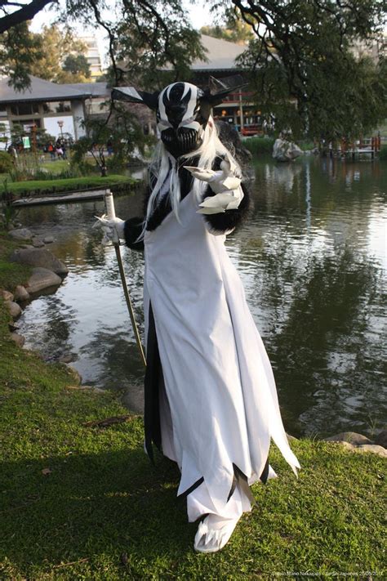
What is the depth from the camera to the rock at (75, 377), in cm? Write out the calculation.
Edge pixels: (68, 363), (73, 388)
Actual span across the view ≈ 25.8 cm
Apparent span = √((73 − 68)² + (388 − 363)²) = 25 px
Focal length ≈ 540 px
Distance = focal length × actual span / apparent span = 540 × 25.8 / 25 = 557.3 cm
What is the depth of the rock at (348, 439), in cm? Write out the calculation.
Edge pixels: (330, 436), (372, 443)
Actual span across the view ≈ 31.9 cm
Apparent span = √((372 − 330)² + (443 − 436)²) = 43 px
Distance = focal length × actual span / apparent span = 540 × 31.9 / 43 = 400.6 cm
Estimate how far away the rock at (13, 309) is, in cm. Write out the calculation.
Edge pixels: (9, 300), (17, 318)
Actual span across the view ≈ 28.2 cm
Apparent span = √((17 − 9)² + (318 − 300)²) = 20 px
Distance = focal length × actual span / apparent span = 540 × 28.2 / 20 = 761.4 cm
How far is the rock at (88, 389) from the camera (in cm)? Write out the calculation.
Edge pixels: (67, 386), (105, 392)
Actual span across the view ≈ 35.3 cm
Apparent span = √((105 − 67)² + (392 − 386)²) = 38 px
Distance = focal length × actual span / apparent span = 540 × 35.3 / 38 = 501.6 cm
